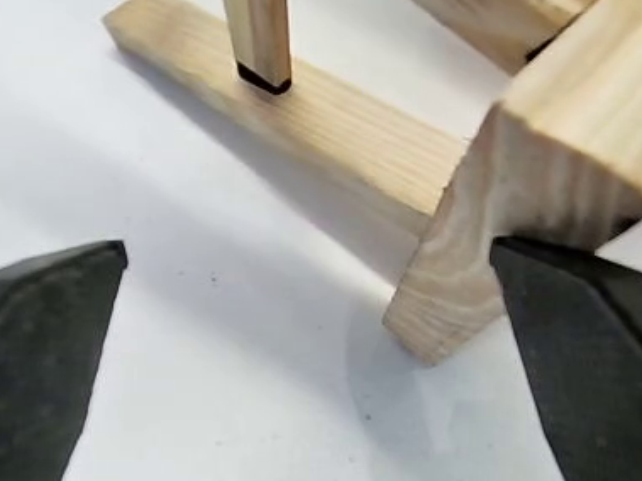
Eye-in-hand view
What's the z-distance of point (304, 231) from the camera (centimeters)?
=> Somewhere near 22.8cm.
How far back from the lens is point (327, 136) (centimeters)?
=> It's 23.2cm away.
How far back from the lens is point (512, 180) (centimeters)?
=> Approximately 8.5cm.
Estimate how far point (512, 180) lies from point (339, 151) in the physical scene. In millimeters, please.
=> They're about 148mm apart.
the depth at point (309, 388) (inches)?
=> 7.6in from the camera.
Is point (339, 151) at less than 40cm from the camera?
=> yes
